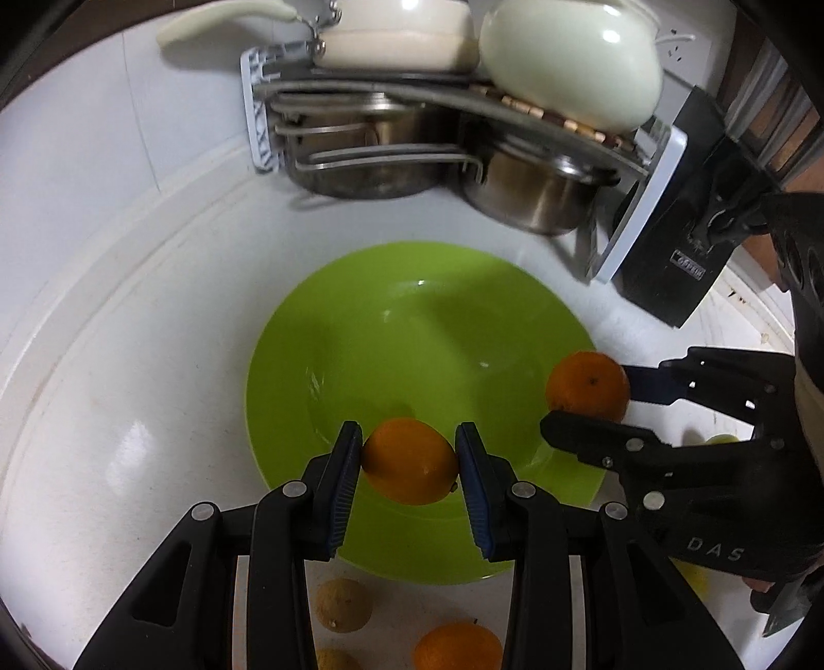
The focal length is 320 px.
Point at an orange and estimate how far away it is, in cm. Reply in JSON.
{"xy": [407, 462], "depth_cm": 10.3}
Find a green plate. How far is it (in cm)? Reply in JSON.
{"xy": [444, 336], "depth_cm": 20.5}
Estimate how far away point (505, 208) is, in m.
0.279
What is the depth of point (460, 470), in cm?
10.7
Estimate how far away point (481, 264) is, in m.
0.227
